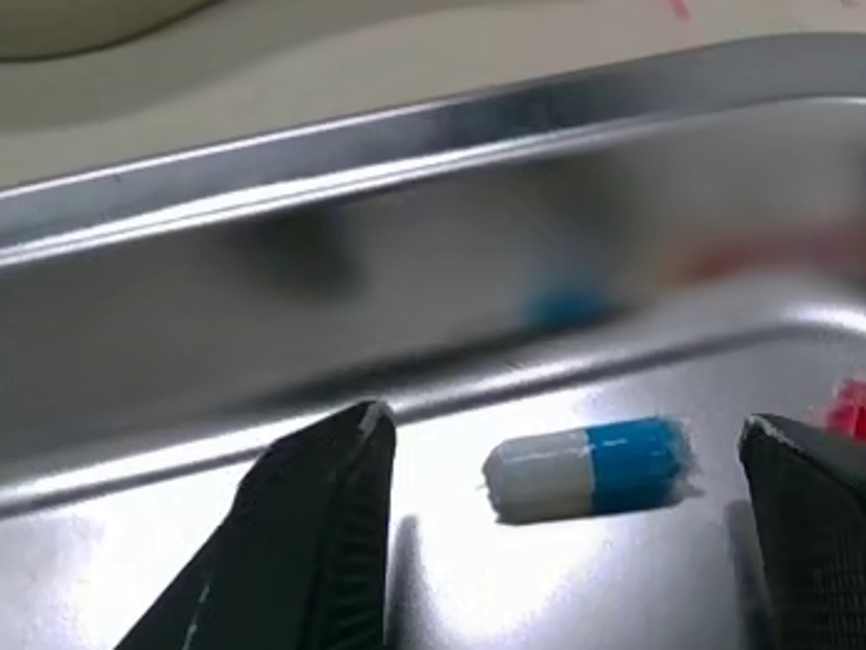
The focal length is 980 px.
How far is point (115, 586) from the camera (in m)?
0.11
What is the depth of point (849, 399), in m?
0.11
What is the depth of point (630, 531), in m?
0.11
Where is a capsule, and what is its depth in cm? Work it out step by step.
Pixel: (603, 466)
Edges: (488, 486), (690, 457)
Span in pixels = sqrt((690 - 488)^2 + (486 - 457)^2) = 204 px
Actual span: about 2.3 cm
Depth = focal length * actual span / span in pixels = 980 * 2.3 / 204 = 11.0 cm
